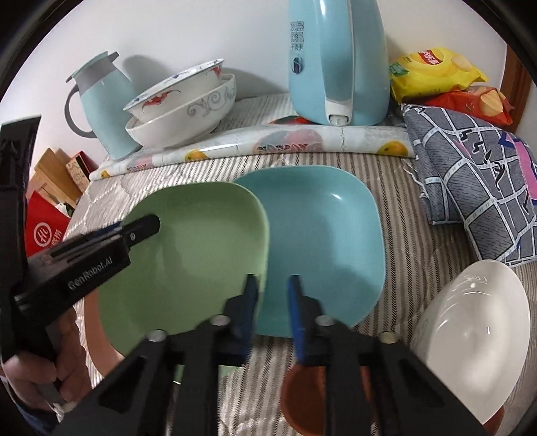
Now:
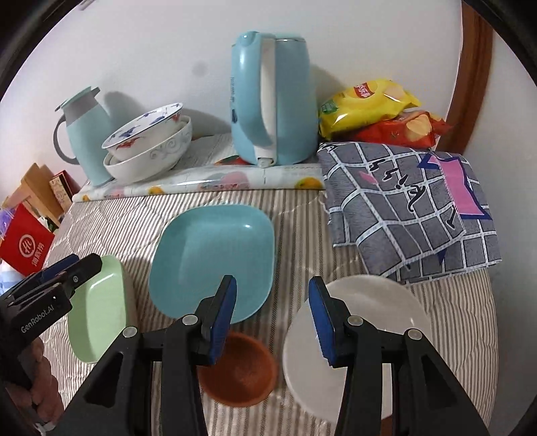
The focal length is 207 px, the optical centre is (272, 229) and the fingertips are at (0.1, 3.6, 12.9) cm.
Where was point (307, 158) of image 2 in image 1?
[381, 121]
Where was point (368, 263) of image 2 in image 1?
[480, 245]
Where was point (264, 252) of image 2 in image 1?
[365, 229]
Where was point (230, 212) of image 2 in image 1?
[309, 176]
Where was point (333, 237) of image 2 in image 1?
[430, 214]
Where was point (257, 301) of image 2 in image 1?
[370, 295]
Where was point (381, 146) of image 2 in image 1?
[464, 116]
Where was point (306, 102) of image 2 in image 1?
[382, 57]
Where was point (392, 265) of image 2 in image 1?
[506, 248]
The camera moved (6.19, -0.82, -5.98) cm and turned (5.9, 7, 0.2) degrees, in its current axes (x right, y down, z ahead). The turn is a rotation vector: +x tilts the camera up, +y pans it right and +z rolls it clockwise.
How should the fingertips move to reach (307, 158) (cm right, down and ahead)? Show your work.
Same point in image 1: (381, 121)
Lens distortion: too large to triangulate
Depth ≈ 31.9 cm
Right of the camera ≈ 5.6 cm
Down from the camera ≈ -11.5 cm
Offset = (right, down, depth) - fingertips = (5.6, -11.5, 31.9) - (0.1, 3.6, 12.9) = (5.5, -15.1, 19.0) cm
Is that point where the fingertips would close? no
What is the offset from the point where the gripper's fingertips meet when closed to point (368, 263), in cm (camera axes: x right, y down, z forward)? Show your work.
Same point in image 1: (480, 245)
Lens distortion: too large to triangulate
Depth ≈ 17.4 cm
Right of the camera ≈ 8.8 cm
Down from the camera ≈ 3.1 cm
Offset = (right, down, depth) - fingertips = (8.8, 3.1, 17.4) - (0.1, 3.6, 12.9) = (8.7, -0.5, 4.5) cm
Is that point where the fingertips would close? no
